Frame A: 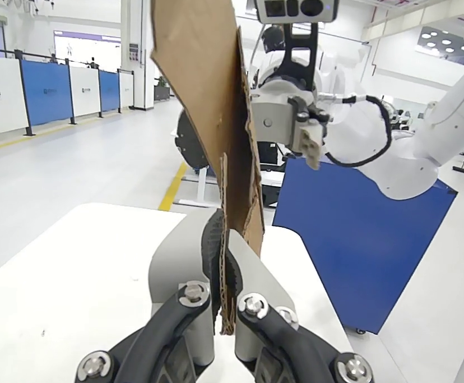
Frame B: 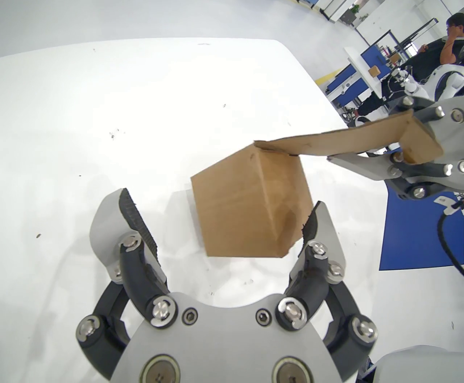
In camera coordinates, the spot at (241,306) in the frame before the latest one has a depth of 3 inches.
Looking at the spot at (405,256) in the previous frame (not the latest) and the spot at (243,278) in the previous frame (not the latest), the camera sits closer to the spot at (243,278) in the previous frame (not the latest).
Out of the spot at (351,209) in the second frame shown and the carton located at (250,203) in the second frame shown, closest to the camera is the carton located at (250,203) in the second frame shown.
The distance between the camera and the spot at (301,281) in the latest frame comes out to 3 inches.
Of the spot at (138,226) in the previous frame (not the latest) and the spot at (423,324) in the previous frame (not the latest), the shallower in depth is the spot at (138,226) in the previous frame (not the latest).
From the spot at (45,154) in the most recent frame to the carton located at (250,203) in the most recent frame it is 7 inches.
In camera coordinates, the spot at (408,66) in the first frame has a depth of 267 inches.
